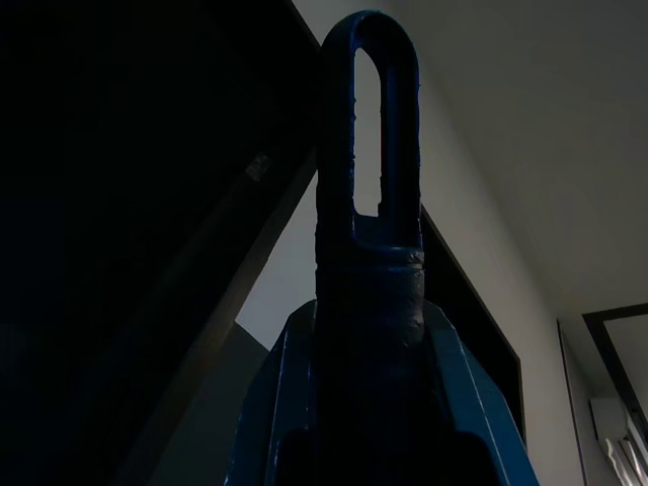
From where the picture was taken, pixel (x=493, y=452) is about 62 mm away.
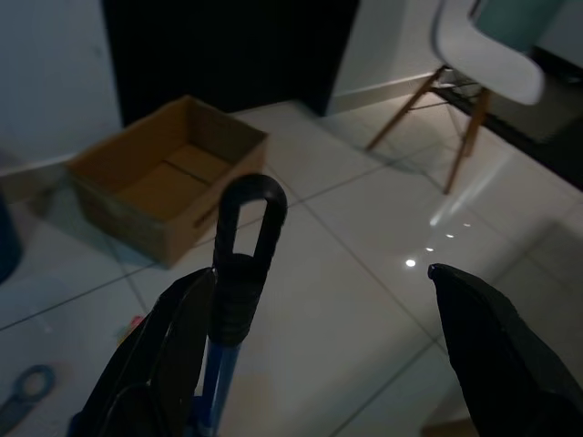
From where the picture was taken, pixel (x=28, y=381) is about 741 mm away.
